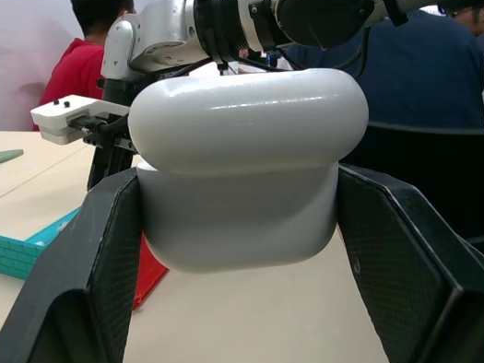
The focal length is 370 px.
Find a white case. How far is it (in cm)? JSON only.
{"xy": [244, 162], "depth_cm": 7.9}
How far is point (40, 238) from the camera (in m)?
0.31
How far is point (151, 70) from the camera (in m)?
0.36
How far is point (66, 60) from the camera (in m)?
1.02
